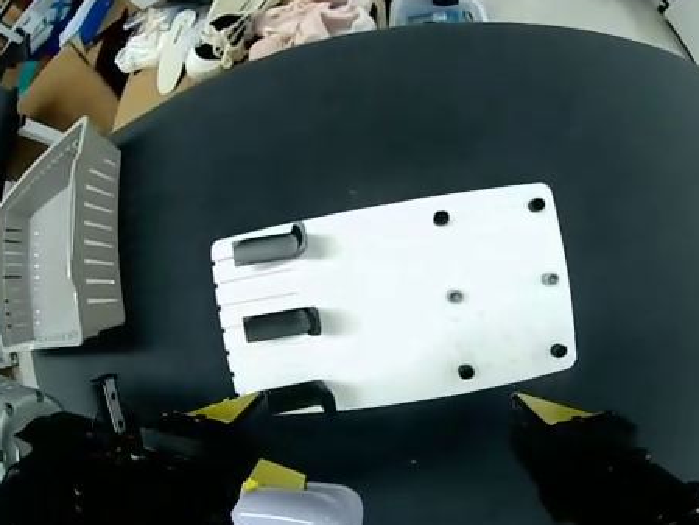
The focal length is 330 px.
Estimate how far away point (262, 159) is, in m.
0.27
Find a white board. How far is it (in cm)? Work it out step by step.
Location: (380, 271)
Edges: (379, 205), (410, 401)
Apparent size = sqrt((410 - 379)^2 + (401 - 205)^2) = 198 px
True size: about 15.9 cm
Distance = focal length * true size / apparent size = 330 * 15.9 / 198 = 26.5 cm
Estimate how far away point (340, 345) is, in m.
0.26
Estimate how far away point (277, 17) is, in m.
0.46
